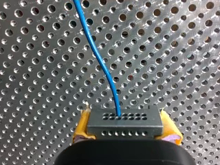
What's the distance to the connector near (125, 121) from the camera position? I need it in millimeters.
110 mm
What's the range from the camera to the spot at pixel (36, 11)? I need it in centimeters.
25.4 cm
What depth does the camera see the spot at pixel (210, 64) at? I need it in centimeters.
26.6 cm
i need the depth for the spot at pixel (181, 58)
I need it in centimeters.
26.5 cm
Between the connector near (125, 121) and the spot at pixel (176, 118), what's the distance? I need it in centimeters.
22.8 cm
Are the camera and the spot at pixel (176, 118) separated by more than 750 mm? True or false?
false
